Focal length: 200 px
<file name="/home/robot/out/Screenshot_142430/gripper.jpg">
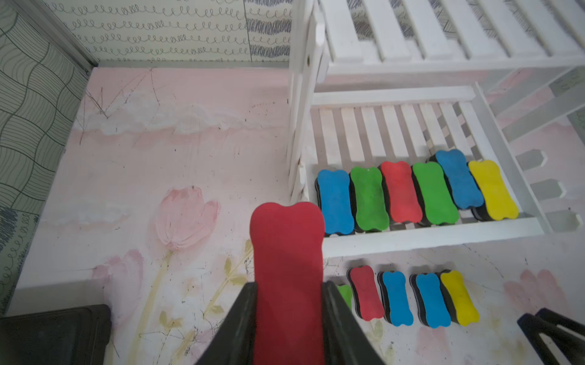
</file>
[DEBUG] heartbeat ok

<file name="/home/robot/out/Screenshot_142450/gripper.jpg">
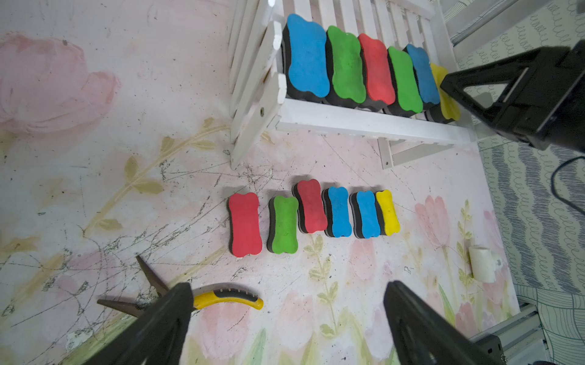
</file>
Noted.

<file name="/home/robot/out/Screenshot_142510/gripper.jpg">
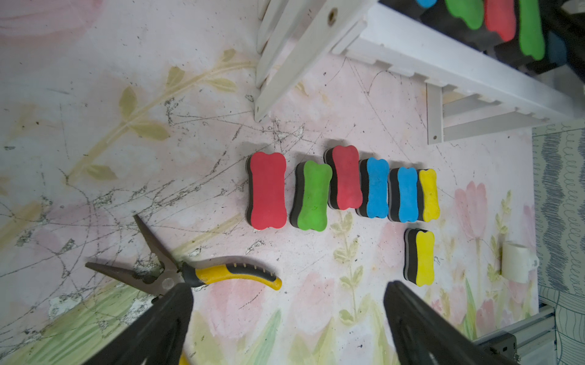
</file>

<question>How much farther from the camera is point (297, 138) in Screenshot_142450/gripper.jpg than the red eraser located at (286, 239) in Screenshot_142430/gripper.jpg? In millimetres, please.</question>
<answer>238 mm</answer>
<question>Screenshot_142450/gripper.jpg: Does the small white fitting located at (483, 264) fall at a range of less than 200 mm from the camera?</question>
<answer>no</answer>
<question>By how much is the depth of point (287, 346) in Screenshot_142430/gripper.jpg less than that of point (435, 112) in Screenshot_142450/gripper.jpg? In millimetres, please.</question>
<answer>163 mm</answer>
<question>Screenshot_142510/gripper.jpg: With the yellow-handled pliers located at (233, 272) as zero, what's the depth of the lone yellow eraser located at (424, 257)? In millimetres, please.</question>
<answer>about 99 mm</answer>
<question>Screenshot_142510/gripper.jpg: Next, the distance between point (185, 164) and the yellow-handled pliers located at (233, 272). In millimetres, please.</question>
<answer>about 105 mm</answer>
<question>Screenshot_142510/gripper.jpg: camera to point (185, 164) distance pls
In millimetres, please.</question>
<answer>about 193 mm</answer>
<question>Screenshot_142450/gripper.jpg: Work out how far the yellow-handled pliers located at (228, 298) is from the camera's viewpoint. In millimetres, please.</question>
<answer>about 231 mm</answer>
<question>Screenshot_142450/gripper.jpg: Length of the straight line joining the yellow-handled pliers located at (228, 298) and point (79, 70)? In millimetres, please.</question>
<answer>about 295 mm</answer>
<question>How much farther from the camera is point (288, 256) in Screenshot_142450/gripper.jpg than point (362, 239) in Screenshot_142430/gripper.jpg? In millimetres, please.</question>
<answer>59 mm</answer>
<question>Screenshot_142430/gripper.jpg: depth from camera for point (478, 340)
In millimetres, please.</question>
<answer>about 322 mm</answer>
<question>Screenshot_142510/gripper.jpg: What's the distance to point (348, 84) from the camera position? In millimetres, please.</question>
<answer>about 274 mm</answer>
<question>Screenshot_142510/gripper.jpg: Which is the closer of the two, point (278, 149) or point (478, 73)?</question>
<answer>point (478, 73)</answer>
